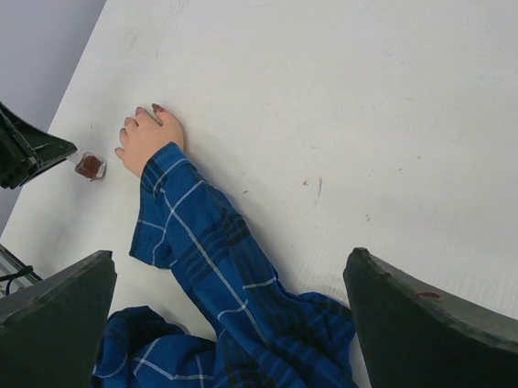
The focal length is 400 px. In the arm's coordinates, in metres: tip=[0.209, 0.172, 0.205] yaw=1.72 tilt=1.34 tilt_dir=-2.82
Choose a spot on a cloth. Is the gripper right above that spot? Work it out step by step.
Cloth: pixel (267, 377)
Going straight down, the gripper lands at: (390, 313)
Gap right in the picture ~ -0.079 m
Gap up in the picture ~ -0.043 m
Picture right, in the arm's axes = (cos(yaw), sin(yaw)) = (cos(1.72), sin(1.72)) = (-0.149, 0.989)
Picture up, in the arm's axes = (-sin(yaw), cos(yaw)) = (-0.989, -0.149)
Move = gap right * picture right + gap up * picture up = -0.079 * (-0.149, 0.989) + (-0.043) * (-0.989, -0.149) = (0.054, -0.072) m
Target = tip + move = (0.209, 0.172) + (0.054, -0.072) = (0.263, 0.100) m
Length of the move = sqrt(0.054**2 + (-0.072)**2) = 0.090 m
Lined up (within 0.02 m)? 0.090 >= 0.02, so no
